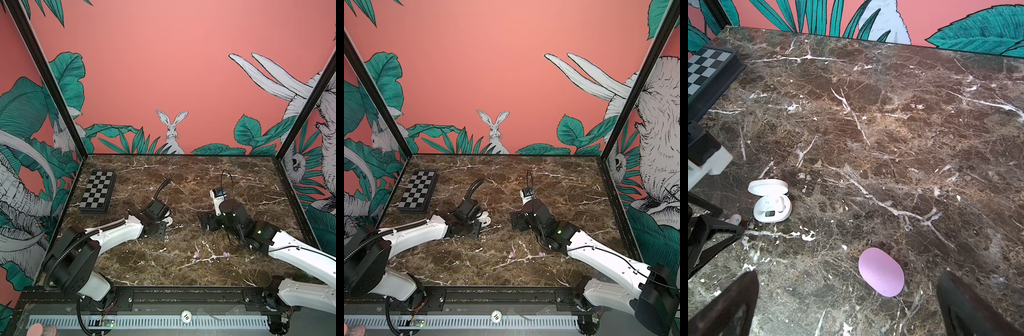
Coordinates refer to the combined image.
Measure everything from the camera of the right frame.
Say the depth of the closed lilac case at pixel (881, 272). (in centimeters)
23.1 centimeters
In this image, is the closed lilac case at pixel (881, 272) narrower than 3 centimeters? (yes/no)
No
